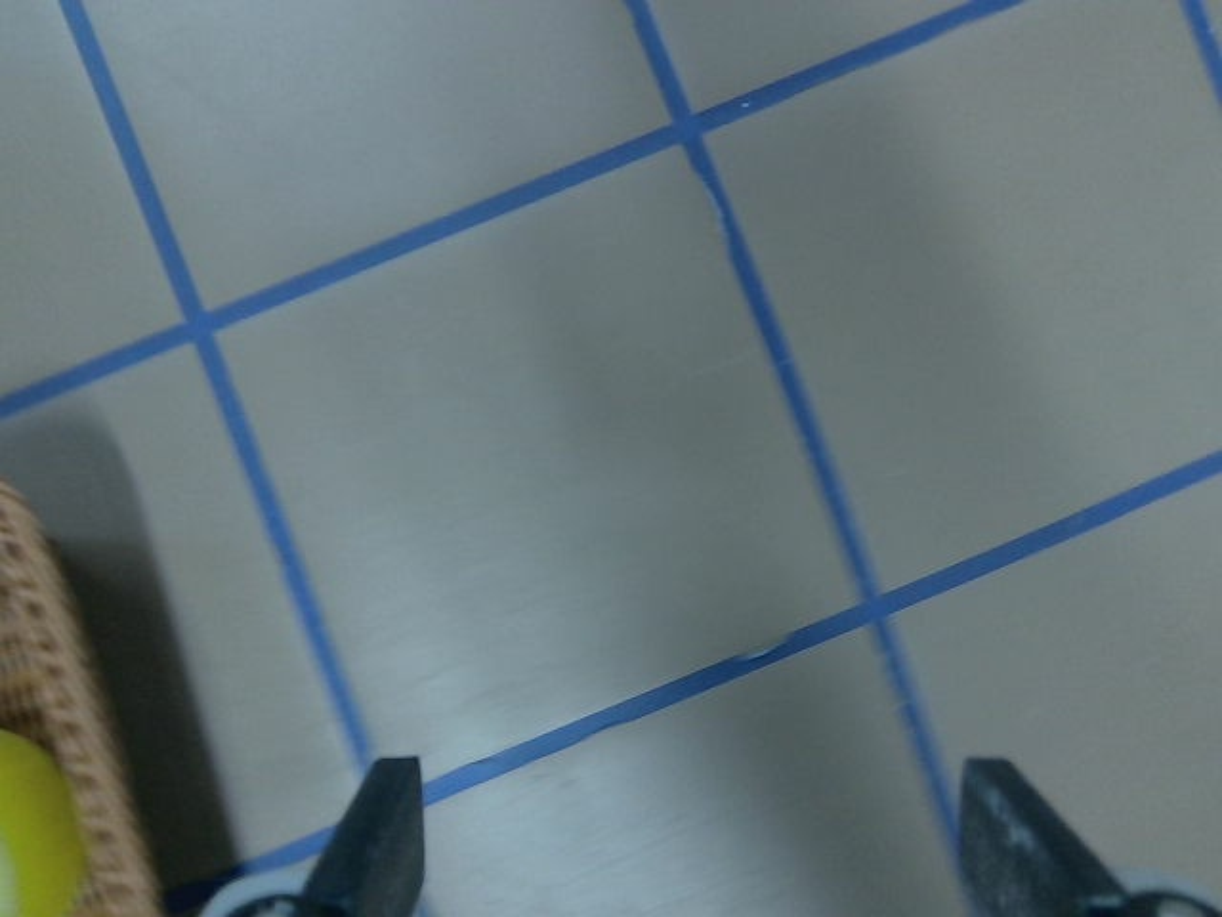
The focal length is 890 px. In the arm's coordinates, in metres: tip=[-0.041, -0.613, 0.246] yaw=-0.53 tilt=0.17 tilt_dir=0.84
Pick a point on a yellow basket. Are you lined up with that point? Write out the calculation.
Yellow basket: at (52, 702)
Going straight down, the gripper lands at: (631, 612)
Error right in the image ~ -0.233 m
Error up in the image ~ -0.023 m
Image right, in the arm's axes = (cos(yaw), sin(yaw)) = (cos(-0.53), sin(-0.53)) = (0.863, -0.506)
Image up, in the arm's axes = (-sin(yaw), cos(yaw)) = (0.506, 0.863)
Move = error right * image right + error up * image up = -0.233 * (0.863, -0.506) + (-0.023) * (0.506, 0.863) = (-0.213, 0.098) m
New position = tip + move = (-0.041, -0.613) + (-0.213, 0.098) = (-0.254, -0.515) m
Distance to move = sqrt((-0.213)**2 + 0.098**2) = 0.234 m
Lined up (within 0.02 m)? 0.234 >= 0.02, so no
